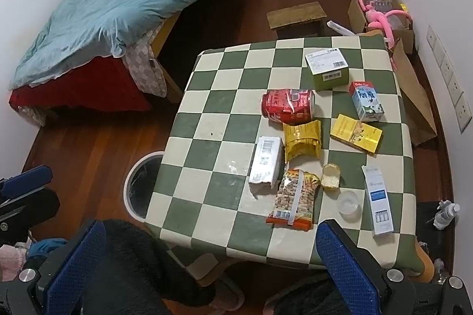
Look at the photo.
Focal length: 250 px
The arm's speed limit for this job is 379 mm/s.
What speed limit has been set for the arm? The arm's speed limit is 379 mm/s.
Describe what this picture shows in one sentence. A table with a green-and-cream checkered cover holds an assortment of packaged items, with a bed, a bin and a wooden floor around it.
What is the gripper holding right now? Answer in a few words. Nothing that can be seen.
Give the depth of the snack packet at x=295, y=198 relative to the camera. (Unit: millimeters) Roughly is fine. 424 mm
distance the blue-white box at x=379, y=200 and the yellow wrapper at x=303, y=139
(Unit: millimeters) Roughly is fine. 182 mm
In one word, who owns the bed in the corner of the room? Unknown
